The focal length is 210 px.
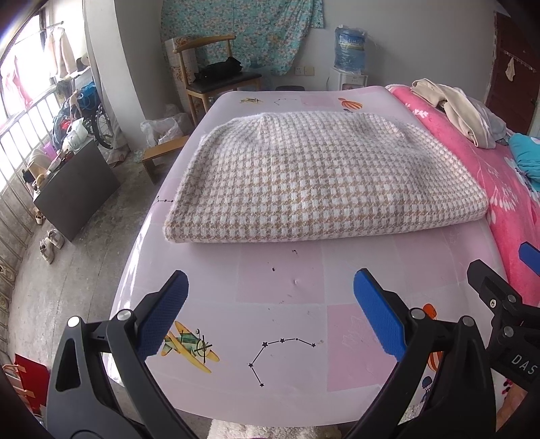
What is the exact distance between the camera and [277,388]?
0.498 ft

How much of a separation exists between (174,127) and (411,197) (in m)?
1.411

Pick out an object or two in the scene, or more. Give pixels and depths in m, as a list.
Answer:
- wooden chair (224, 82): 0.983 m

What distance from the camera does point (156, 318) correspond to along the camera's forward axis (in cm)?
7.4

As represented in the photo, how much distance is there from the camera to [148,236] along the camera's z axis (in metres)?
0.268

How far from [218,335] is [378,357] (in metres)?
0.172

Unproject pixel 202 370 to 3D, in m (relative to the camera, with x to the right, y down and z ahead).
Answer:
(-0.073, 0.165, 0.164)

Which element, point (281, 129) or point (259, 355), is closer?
point (259, 355)

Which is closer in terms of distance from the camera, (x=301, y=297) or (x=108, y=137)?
(x=301, y=297)

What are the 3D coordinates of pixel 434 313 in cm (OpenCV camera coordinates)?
(19.5, 11.9, 16.9)

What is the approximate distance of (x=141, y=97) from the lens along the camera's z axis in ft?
3.561

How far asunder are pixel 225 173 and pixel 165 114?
153.0cm

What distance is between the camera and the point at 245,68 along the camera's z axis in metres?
1.398

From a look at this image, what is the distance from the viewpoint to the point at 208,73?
38.50 inches

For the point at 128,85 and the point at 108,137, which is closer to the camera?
the point at 128,85

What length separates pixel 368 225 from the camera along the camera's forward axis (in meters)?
0.216

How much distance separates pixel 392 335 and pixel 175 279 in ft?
0.358

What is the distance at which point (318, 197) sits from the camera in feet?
0.742
